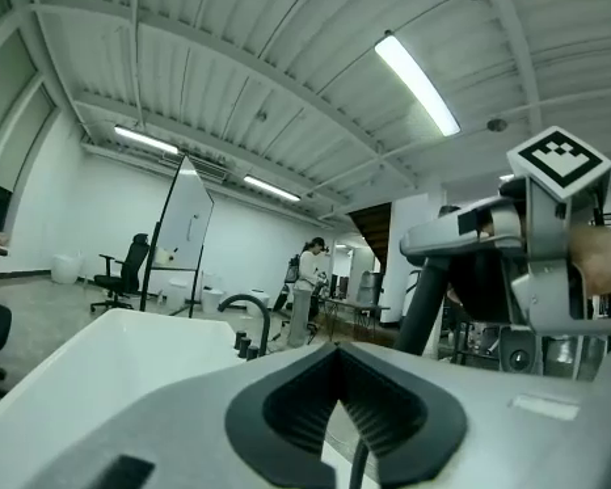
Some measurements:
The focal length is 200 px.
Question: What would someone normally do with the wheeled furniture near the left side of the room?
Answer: Sit on it

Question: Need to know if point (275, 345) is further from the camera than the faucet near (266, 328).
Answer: Yes.

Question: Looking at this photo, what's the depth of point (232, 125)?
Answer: 2.69 m.

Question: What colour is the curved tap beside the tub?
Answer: Black

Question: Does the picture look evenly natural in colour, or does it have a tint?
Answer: It has a slight greenish tint

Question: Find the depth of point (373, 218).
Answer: 4.50 m.

